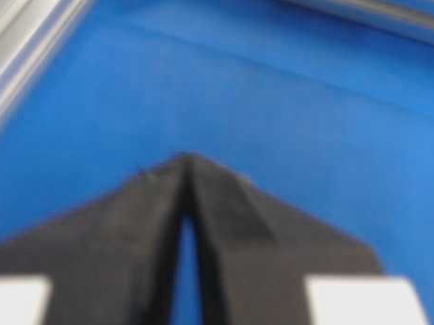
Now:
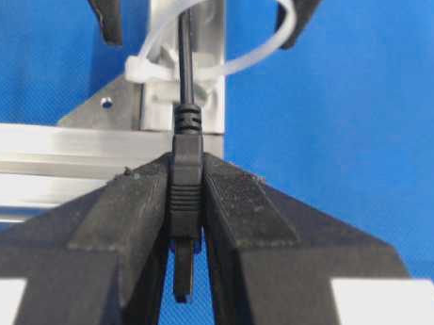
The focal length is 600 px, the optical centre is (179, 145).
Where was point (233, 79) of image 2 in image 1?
out of view
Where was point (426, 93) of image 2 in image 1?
out of view
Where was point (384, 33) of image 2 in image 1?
out of view
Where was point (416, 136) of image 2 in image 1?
out of view
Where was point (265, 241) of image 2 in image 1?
on the gripper
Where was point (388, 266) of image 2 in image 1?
on the gripper
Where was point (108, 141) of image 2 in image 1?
out of view
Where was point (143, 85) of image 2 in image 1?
out of view
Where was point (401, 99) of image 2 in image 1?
out of view
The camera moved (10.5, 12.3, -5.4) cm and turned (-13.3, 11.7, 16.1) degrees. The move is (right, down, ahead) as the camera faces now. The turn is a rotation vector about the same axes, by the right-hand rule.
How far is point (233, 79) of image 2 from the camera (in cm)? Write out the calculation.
Same point in image 1: out of view, so can't triangulate
Depth by eye ≈ 24.2 cm
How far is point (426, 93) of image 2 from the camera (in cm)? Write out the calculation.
Same point in image 1: out of view, so can't triangulate
Depth by eye ≈ 24.6 cm
